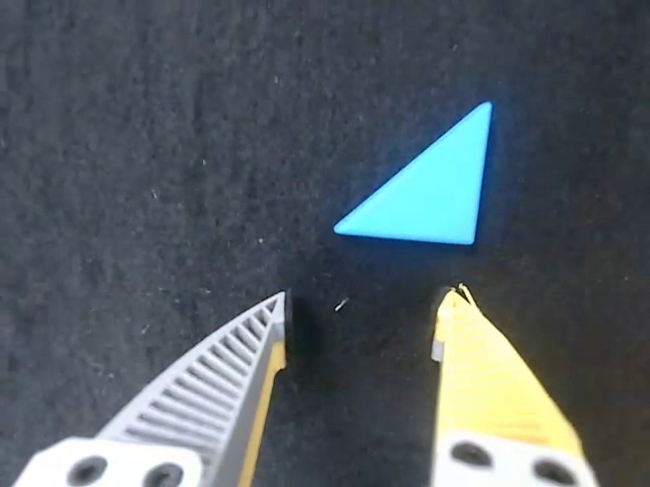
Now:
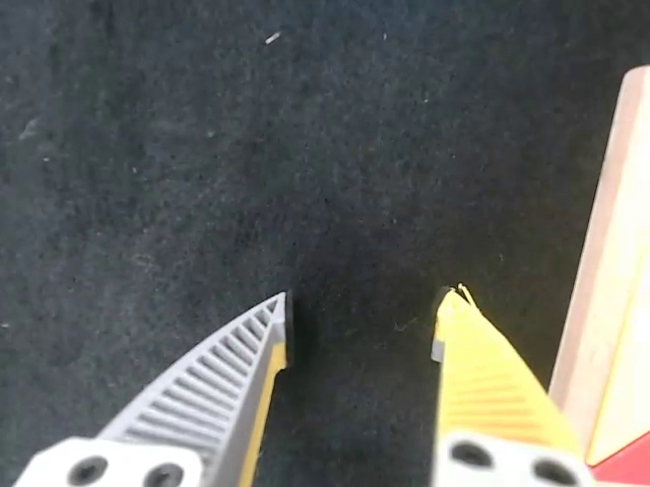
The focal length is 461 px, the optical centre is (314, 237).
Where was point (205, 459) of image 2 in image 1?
on the gripper
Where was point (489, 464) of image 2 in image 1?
on the gripper
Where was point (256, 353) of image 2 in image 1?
on the gripper
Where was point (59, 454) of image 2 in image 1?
on the gripper
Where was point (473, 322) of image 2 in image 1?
on the gripper
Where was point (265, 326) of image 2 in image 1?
on the gripper
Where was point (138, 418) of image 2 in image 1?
on the gripper
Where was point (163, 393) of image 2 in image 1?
on the gripper
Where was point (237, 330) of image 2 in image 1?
on the gripper
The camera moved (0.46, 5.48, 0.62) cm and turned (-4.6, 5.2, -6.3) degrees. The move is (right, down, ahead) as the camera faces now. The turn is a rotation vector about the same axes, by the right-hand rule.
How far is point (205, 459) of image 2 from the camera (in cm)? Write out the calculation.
Same point in image 1: it moves with the camera, so can't triangulate
Estimated depth ≈ 7.5 cm
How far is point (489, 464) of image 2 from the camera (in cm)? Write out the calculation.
Same point in image 1: it moves with the camera, so can't triangulate
Estimated depth ≈ 7.1 cm
